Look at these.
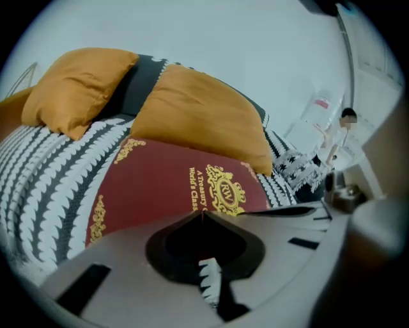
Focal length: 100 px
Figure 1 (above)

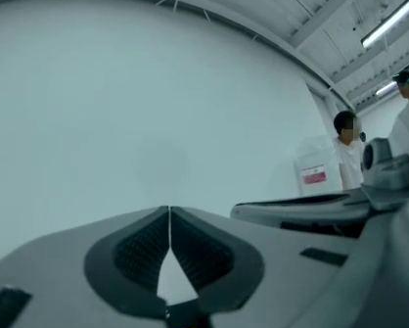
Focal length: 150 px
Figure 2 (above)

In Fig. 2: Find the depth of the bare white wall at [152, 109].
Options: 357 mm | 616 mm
616 mm
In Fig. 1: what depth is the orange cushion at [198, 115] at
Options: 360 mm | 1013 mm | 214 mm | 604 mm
214 mm
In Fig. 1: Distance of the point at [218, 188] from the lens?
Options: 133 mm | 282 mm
133 mm
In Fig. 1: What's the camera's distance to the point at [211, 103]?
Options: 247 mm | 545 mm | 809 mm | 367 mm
247 mm
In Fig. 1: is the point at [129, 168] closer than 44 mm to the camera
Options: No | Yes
No
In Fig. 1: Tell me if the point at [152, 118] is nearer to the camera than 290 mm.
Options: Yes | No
Yes
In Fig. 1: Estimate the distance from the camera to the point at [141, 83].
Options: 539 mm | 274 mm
274 mm
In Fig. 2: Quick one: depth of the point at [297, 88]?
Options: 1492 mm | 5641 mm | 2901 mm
1492 mm
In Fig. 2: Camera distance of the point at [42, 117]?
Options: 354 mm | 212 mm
354 mm
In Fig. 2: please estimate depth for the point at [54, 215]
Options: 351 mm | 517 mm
351 mm
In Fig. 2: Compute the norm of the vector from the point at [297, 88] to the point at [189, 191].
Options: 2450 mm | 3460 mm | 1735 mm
1735 mm
